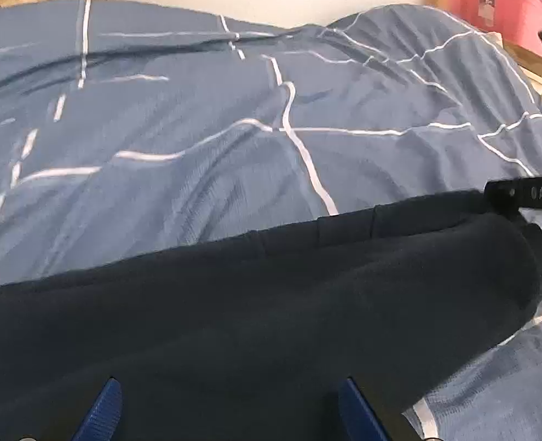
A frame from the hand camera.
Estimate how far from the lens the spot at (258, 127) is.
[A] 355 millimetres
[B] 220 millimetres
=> A
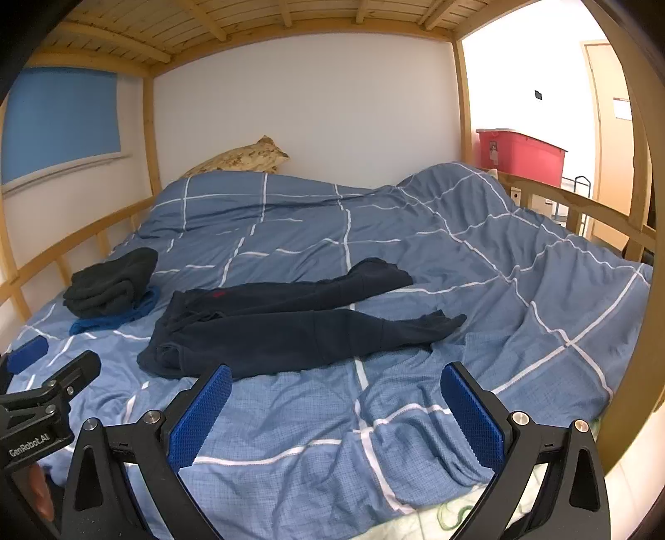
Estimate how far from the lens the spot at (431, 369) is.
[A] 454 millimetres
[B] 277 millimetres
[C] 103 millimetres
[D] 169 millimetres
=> B
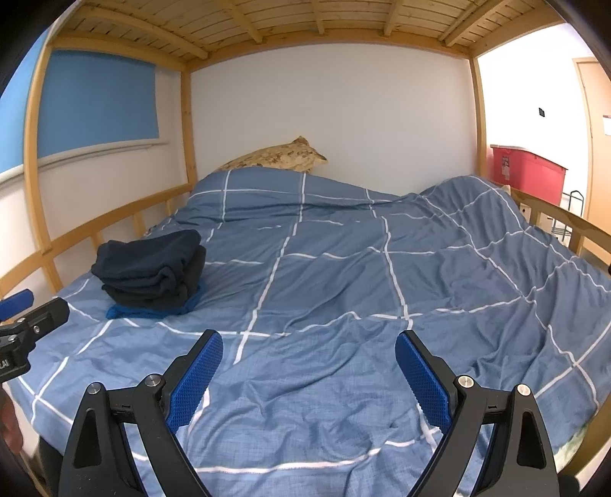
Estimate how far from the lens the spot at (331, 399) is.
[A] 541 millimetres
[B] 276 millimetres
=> B
